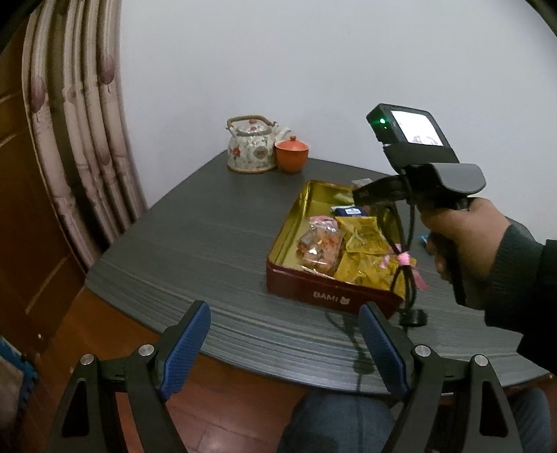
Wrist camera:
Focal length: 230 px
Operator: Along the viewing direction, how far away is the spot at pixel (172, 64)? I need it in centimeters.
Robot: 56.1
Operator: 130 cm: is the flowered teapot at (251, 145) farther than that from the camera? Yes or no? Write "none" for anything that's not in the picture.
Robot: no
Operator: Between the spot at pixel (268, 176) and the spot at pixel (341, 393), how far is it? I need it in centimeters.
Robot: 47.3
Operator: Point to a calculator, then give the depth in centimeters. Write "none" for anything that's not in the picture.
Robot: none
